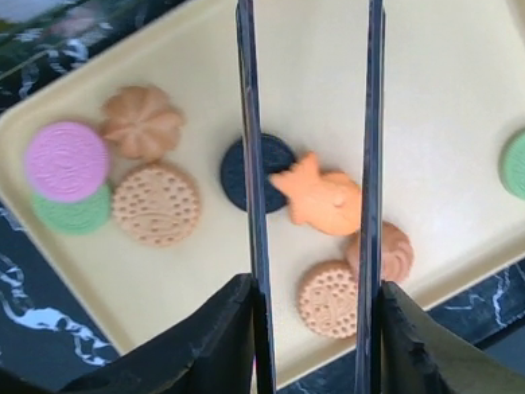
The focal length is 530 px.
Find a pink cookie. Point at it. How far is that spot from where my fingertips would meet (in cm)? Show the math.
Where the fingertips would meet: at (318, 289), depth ~ 14.9 cm
Pink cookie: at (67, 155), depth ~ 28.2 cm
Ahead = object depth - fingertip depth = 28.2 - 14.9 = 13.3 cm
Right of the fingertips ~ -13.7 cm
Down from the fingertips ~ -5.5 cm
Total distance = sqrt(ahead**2 + right**2 + down**2) = sqrt(13.3**2 + (-13.7)**2 + (-5.5)**2) = 19.9 cm
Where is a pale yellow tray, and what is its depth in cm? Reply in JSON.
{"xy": [474, 78], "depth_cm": 30.3}
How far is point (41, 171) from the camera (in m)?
0.280
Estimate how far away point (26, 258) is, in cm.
31.1
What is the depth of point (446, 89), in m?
0.303
